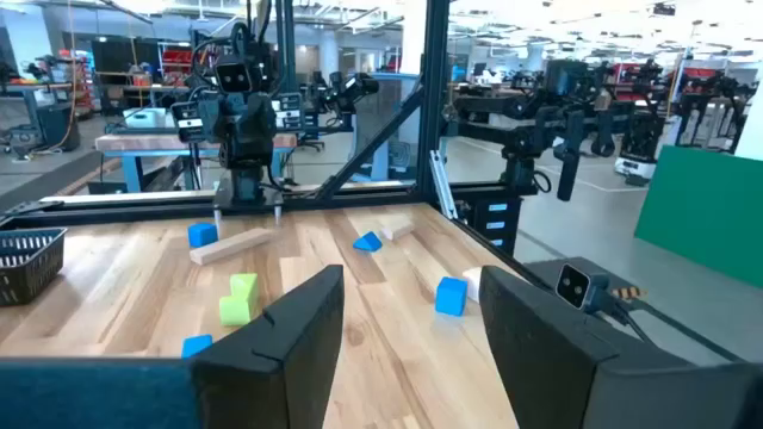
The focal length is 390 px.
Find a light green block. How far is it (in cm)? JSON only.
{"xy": [234, 305], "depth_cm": 40.5}
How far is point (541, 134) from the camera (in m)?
0.818
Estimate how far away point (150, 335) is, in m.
0.391
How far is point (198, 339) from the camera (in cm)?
36.4
